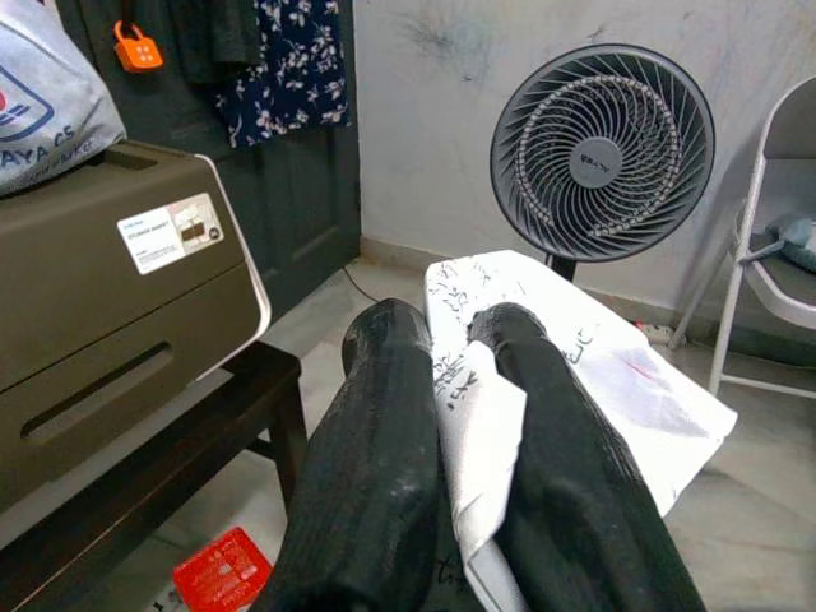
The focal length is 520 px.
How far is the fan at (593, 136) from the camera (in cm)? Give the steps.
Actual size ≈ 27.1 cm
Opposite edges: (555, 59), (649, 247)
Size in pixels = √((649 - 555)² + (247 - 59)²) = 210 px
Depth = focal length × actual size / size in pixels = 520 × 27.1 / 210 = 67.1 cm
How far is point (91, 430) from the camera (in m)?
0.45
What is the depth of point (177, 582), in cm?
76.5
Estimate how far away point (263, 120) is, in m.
1.19
